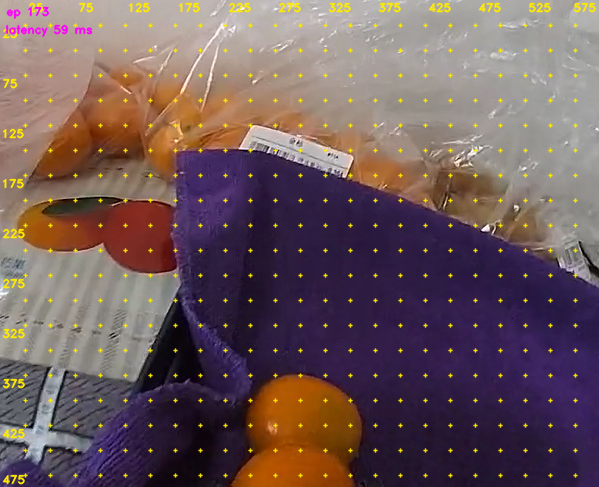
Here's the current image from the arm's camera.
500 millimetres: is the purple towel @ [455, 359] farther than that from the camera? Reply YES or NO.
NO
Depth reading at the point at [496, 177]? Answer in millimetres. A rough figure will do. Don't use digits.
two hundred eighty-one millimetres
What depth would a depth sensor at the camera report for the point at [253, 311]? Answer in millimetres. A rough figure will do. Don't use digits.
one hundred eighty-two millimetres
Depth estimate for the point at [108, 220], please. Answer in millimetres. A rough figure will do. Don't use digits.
two hundred twenty-three millimetres
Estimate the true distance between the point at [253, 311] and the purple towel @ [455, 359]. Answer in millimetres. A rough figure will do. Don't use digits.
ninety-two millimetres
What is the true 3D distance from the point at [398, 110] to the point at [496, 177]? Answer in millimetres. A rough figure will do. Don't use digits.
seventy-one millimetres
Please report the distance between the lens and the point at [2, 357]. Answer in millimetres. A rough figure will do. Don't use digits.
one hundred forty-two millimetres
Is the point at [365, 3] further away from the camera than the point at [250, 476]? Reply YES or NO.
YES
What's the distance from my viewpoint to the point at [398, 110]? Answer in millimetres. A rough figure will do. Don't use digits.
two hundred eighty-five millimetres
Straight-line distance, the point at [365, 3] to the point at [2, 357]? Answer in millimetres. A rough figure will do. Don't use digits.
two hundred fifty-two millimetres
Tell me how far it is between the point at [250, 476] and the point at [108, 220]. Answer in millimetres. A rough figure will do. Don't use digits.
one hundred sixty-one millimetres
